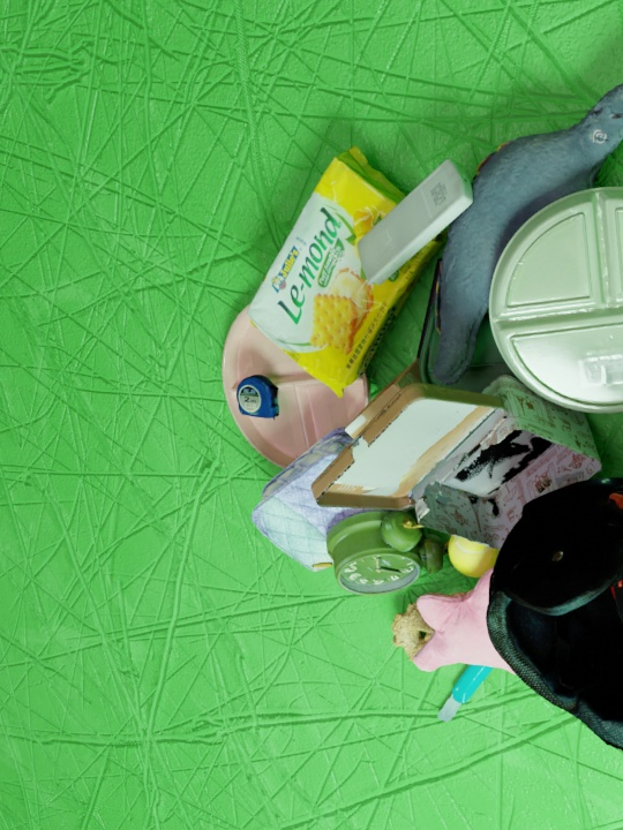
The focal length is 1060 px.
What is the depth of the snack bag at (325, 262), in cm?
119.7
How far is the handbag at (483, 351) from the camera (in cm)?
114.7
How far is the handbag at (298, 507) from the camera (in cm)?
128.2
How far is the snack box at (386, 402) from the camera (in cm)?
119.7
